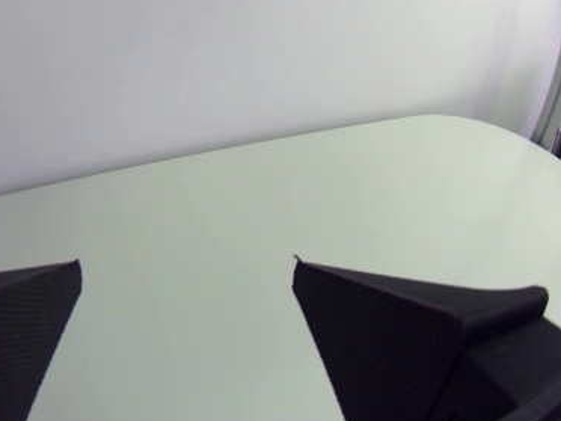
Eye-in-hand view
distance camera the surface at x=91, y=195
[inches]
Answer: About 17.7 in.
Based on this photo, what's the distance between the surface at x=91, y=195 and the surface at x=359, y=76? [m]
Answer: I get 0.520 m.
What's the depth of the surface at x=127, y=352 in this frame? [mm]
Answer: Approximately 300 mm.
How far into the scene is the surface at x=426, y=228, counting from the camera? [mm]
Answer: Close to 481 mm.
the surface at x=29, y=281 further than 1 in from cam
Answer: yes
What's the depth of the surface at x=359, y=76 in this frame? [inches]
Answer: 24.1 in or so.
